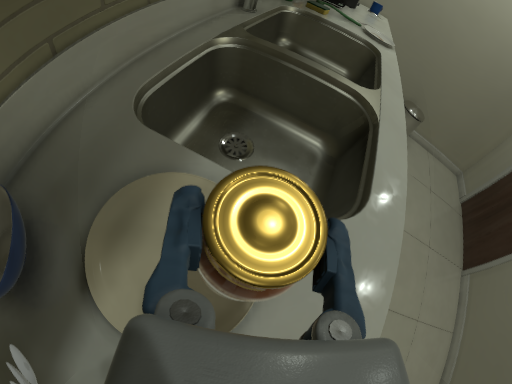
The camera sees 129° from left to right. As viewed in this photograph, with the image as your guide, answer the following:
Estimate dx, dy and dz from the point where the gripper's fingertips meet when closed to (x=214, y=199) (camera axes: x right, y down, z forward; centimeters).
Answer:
(-2.2, -1.2, -2.3)

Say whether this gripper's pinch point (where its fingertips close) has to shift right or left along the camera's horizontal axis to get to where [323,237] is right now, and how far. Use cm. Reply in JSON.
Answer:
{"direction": "right", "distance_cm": 2.8}

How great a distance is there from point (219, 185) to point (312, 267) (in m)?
0.056

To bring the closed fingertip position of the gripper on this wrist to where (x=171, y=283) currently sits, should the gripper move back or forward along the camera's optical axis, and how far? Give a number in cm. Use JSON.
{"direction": "back", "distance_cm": 5.6}

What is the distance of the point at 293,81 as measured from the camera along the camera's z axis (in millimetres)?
524

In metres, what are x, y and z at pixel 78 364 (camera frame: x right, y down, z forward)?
(-0.202, 0.197, 0.148)

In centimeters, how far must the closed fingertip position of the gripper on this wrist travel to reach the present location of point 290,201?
2.2

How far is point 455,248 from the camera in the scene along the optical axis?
1.483 metres

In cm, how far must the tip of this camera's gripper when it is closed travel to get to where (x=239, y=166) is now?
41.9

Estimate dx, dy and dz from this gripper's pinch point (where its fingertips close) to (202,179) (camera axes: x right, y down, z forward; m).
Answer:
(-0.067, -0.030, 0.141)

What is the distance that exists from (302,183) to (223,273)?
0.058 meters

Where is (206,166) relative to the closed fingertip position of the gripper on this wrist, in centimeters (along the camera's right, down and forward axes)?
(-6.9, -4.9, 17.2)

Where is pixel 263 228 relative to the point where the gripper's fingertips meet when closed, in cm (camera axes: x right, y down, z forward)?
(0.0, 0.1, -2.4)

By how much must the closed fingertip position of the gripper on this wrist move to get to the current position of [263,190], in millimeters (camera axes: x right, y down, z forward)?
(0, -16, -14)

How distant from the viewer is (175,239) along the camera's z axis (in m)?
0.083

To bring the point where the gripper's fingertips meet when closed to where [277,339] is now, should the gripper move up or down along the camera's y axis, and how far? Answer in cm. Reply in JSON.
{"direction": "down", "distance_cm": 1.9}

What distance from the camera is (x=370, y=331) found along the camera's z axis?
23.5 cm

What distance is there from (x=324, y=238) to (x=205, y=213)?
5.6 centimetres

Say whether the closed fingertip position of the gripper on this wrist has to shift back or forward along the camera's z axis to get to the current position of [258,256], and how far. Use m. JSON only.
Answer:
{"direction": "back", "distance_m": 0.029}

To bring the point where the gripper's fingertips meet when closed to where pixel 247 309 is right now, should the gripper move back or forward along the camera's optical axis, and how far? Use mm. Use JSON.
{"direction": "forward", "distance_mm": 86}
